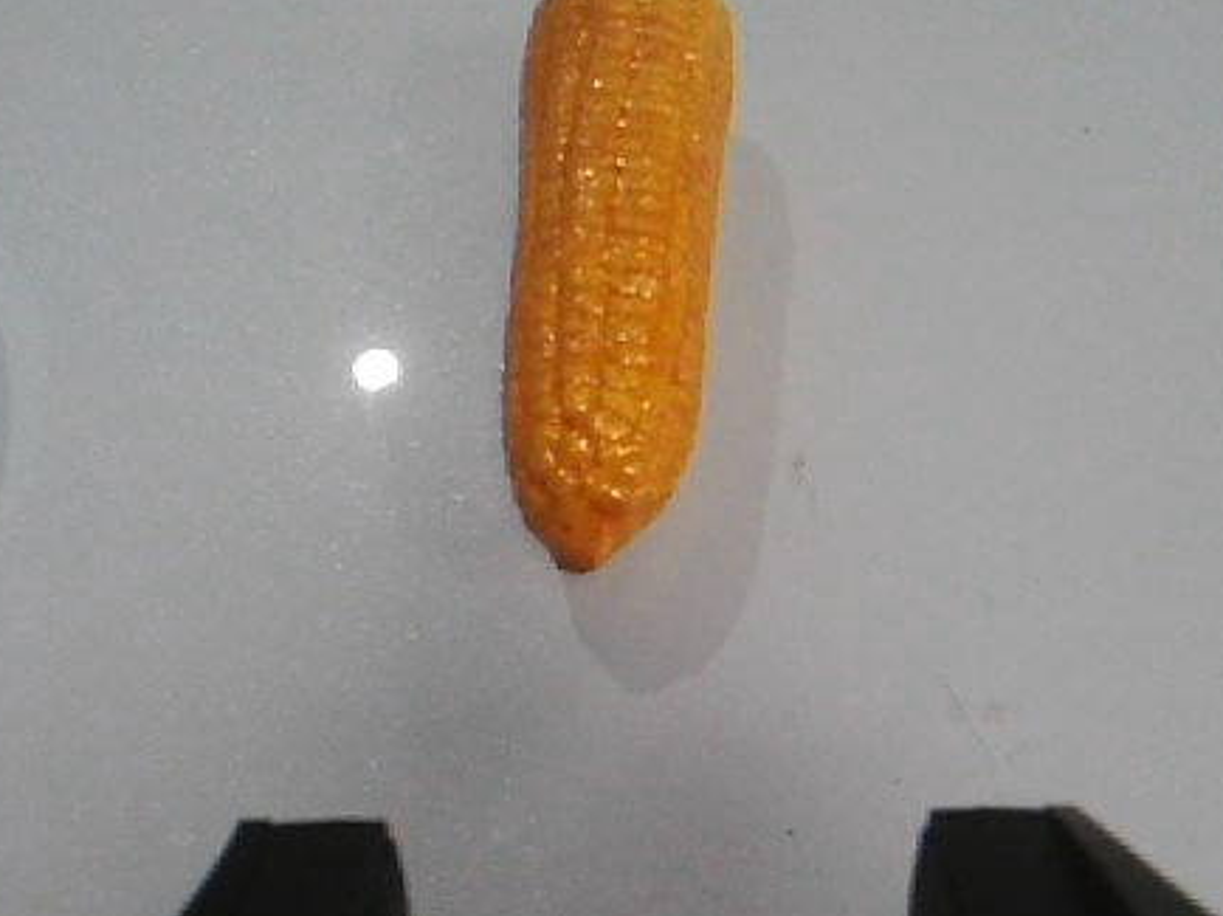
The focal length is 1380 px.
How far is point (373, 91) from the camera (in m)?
0.337
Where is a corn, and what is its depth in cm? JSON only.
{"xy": [629, 38], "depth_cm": 27.8}
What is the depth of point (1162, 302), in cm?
29.8
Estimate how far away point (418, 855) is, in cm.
26.3
